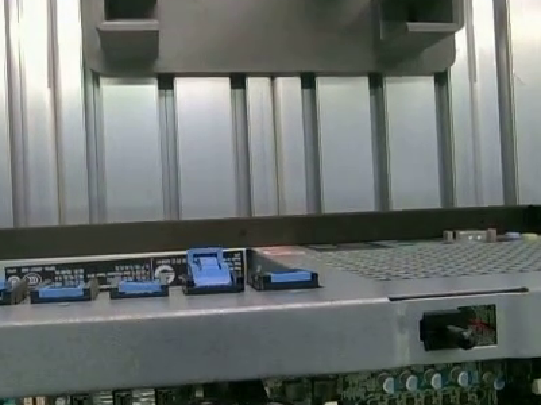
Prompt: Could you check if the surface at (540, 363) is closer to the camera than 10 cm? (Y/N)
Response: N.

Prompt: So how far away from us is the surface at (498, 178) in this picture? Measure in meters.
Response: Looks like 0.329 m.

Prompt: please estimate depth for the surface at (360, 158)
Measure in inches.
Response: Somewhere near 12.2 in.

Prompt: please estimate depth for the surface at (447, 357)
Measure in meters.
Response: I'd say 0.133 m.

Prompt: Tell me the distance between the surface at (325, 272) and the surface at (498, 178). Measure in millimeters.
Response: Straight line: 193 mm.

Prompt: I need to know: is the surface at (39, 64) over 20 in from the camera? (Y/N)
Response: N.

